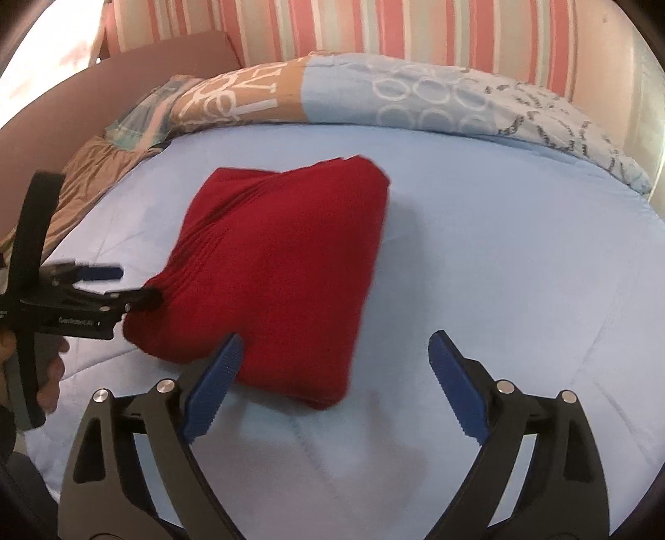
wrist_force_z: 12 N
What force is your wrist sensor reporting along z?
12 N
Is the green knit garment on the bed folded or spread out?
It's folded, but it's red, not green.
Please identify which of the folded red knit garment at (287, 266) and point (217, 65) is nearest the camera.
the folded red knit garment at (287, 266)
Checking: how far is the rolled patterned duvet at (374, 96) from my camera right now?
52.0 cm
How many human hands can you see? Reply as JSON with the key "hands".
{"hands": 1}
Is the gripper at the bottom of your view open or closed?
It's open.
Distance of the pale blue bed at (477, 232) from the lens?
28.2 cm
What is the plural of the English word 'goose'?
Geese
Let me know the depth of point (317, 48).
114.3 cm
